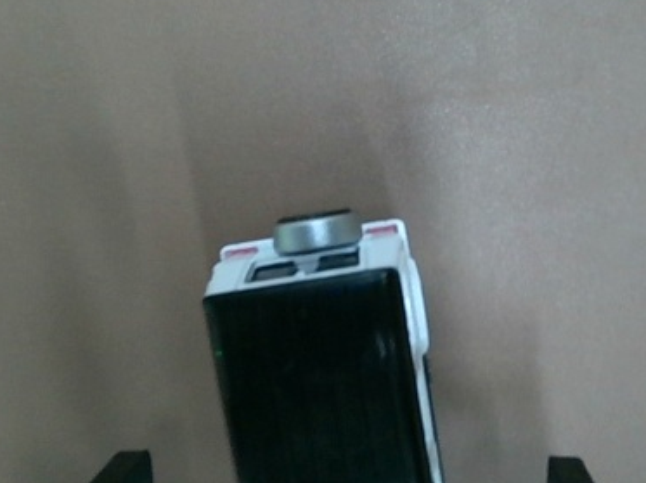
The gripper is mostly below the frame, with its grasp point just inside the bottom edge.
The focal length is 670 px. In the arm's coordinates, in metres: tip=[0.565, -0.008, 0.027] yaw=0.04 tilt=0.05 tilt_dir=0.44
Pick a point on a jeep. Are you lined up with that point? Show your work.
Jeep: pixel (333, 407)
Going straight down, the gripper lands at: (356, 473)
Offset right in the image ≈ -0.004 m
Offset up in the image ≈ 0.026 m
Image right, in the arm's axes = (cos(yaw), sin(yaw)) = (cos(0.04), sin(0.04)) = (0.999, 0.040)
Image up, in the arm's axes = (-sin(yaw), cos(yaw)) = (-0.040, 0.999)
Move = offset right × image right + offset up × image up = -0.004 × (0.999, 0.040) + 0.026 × (-0.040, 0.999) = (-0.005, 0.026) m
New position = tip + move = (0.565, -0.008) + (-0.005, 0.026) = (0.560, 0.018) m
Length of the move = √((-0.005)² + 0.026²) = 0.026 m
Lined up (within 0.02 m)? 0.026 ≥ 0.02, so no
